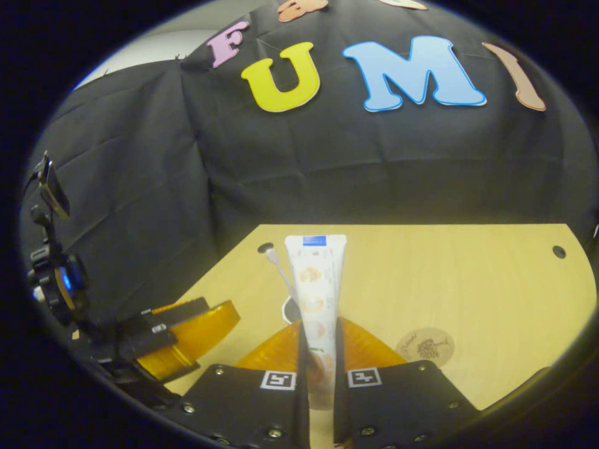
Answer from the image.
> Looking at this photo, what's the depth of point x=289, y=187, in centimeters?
71.3
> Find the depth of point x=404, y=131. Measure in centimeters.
43.2
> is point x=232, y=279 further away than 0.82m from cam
No.
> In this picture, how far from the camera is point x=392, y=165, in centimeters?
50.1
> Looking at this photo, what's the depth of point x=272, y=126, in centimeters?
62.1
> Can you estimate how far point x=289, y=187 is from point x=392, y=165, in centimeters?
36.7
